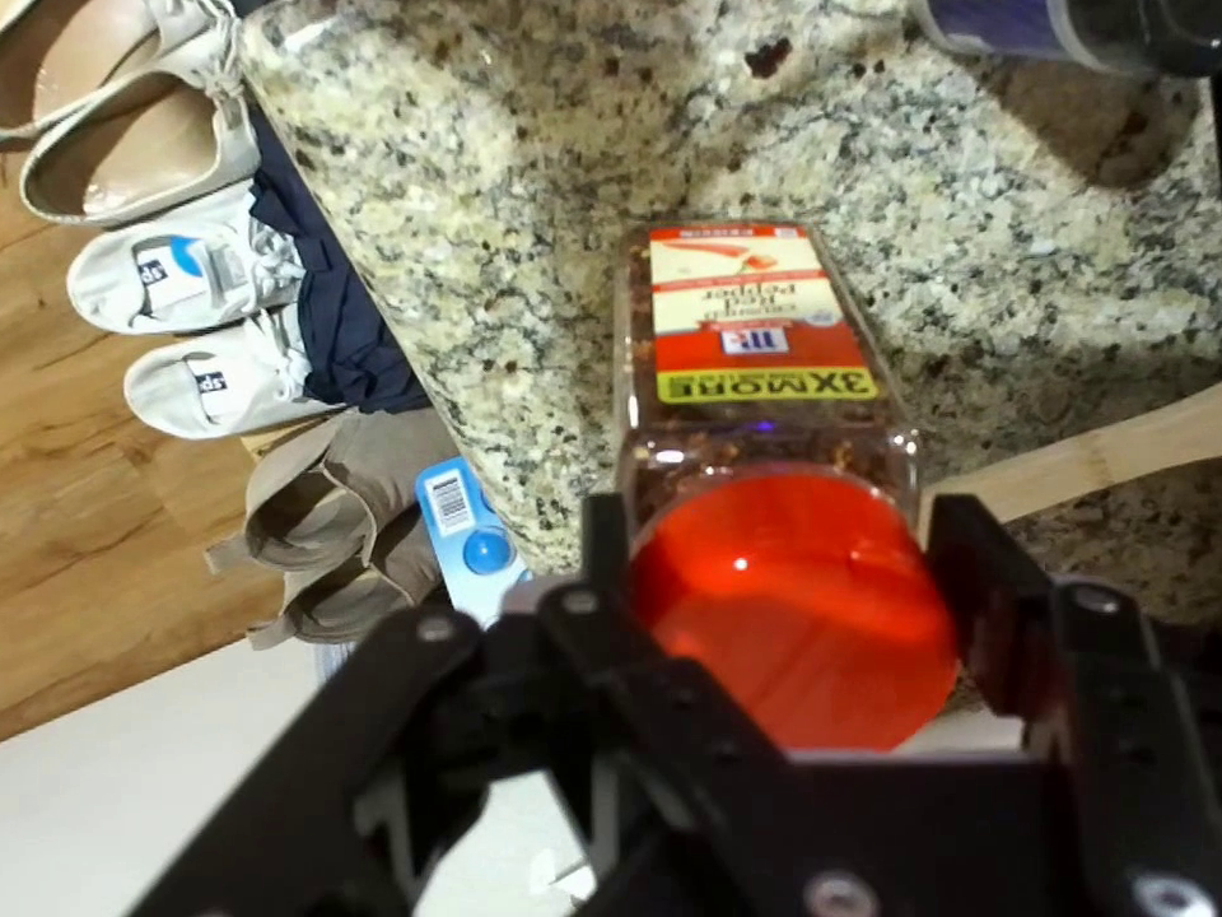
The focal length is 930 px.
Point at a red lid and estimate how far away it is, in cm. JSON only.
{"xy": [782, 581], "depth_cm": 14.8}
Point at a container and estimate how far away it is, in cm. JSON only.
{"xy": [765, 462], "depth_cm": 17.4}
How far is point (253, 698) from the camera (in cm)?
122.9
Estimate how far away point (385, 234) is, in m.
0.30
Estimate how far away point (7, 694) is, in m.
1.36
